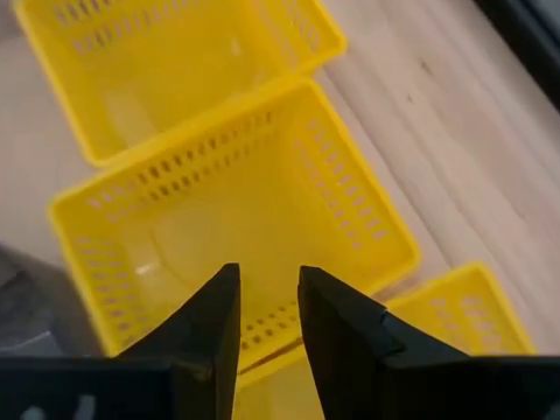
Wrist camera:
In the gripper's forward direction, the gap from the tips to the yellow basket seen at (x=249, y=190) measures 5.3 inches.
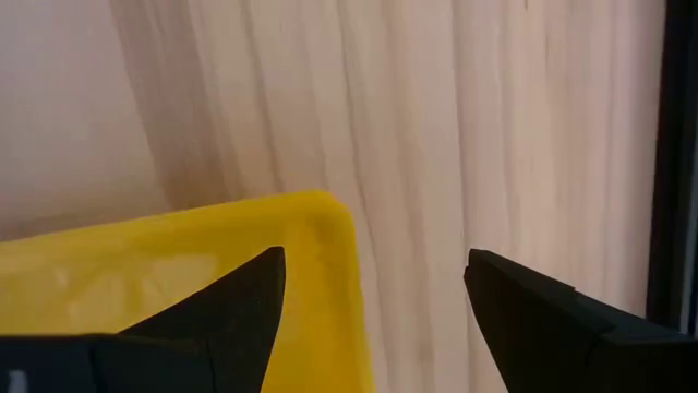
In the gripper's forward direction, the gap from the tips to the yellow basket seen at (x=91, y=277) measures 1.0 inches.
